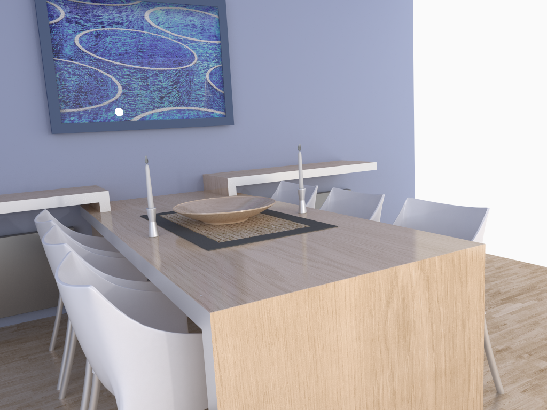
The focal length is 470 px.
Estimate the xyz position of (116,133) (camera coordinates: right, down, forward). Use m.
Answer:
(-1.07, -0.49, 3.22)

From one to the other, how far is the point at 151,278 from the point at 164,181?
1.90m

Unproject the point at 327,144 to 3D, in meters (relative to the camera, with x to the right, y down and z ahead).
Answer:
(0.47, -0.52, 4.09)

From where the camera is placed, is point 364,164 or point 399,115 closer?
point 364,164

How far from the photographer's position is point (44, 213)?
2.50 metres

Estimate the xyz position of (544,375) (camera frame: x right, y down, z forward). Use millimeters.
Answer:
(1200, 755, 2097)

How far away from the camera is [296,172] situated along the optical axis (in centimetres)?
342

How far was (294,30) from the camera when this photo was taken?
381 centimetres

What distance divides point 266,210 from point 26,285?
1.66 meters

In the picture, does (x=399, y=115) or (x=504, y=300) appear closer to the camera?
(x=504, y=300)

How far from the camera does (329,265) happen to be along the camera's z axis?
147cm

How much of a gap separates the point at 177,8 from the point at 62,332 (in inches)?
88.7

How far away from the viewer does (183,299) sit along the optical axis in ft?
4.31

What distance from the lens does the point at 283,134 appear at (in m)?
3.86

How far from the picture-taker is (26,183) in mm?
2992

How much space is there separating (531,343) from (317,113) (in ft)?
7.76

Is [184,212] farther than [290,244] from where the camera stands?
Yes

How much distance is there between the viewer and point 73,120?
119 inches

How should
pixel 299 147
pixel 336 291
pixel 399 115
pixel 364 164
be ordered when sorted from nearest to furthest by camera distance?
pixel 336 291
pixel 299 147
pixel 364 164
pixel 399 115

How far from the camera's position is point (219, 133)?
11.8 ft

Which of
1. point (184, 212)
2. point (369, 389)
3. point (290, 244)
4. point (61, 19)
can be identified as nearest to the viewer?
point (369, 389)

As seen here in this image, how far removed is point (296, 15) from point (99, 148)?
1879 mm

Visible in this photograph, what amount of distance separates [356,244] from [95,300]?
3.01ft
